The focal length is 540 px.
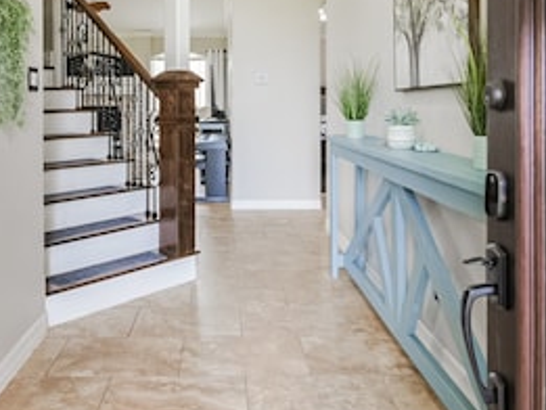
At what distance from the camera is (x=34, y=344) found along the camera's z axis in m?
2.69

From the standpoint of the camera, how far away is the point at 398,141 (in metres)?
2.72

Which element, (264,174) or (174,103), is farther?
(264,174)

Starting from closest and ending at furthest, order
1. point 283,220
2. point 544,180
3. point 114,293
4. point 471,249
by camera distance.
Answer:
point 544,180, point 471,249, point 114,293, point 283,220

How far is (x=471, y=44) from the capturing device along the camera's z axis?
81.1 inches

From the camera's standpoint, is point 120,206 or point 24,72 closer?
point 24,72

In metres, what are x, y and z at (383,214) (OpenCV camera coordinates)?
(0.61, 0.03, 3.15)

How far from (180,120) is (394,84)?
138cm

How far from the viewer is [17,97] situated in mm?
2220

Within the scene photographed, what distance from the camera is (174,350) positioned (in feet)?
8.91

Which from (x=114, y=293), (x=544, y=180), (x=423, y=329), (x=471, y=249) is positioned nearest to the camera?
(x=544, y=180)

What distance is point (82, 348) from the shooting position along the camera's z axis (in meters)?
2.72

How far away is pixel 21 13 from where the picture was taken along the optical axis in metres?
2.17

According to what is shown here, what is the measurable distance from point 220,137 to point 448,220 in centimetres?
507

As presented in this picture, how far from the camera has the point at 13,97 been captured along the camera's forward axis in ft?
7.19

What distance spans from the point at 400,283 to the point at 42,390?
5.44ft

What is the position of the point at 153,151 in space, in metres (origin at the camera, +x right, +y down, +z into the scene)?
(-0.83, -0.38, 3.65)

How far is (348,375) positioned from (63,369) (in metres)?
1.26

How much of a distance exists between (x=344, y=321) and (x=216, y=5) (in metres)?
5.86

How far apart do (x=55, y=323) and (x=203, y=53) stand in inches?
335

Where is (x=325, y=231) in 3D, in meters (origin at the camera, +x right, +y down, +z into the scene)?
(0.47, 0.20, 5.22)

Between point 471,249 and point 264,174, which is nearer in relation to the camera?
point 471,249

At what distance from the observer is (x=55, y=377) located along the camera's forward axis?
2.44 metres
